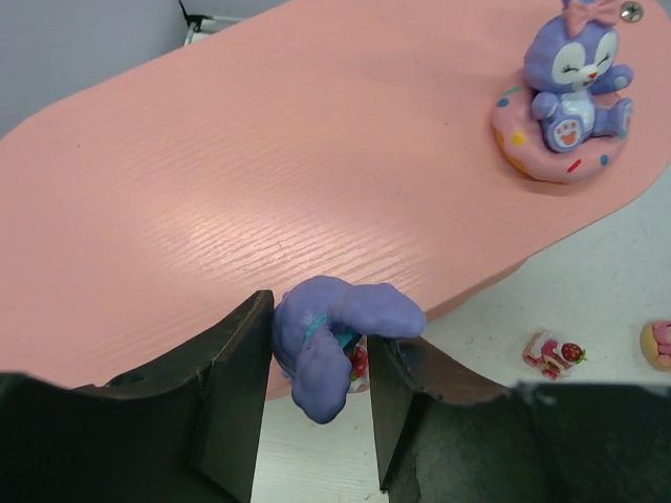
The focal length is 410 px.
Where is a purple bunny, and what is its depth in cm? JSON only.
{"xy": [569, 58], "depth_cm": 16.2}
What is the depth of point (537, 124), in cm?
18.3
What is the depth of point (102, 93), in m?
0.208
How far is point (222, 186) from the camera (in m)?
0.198
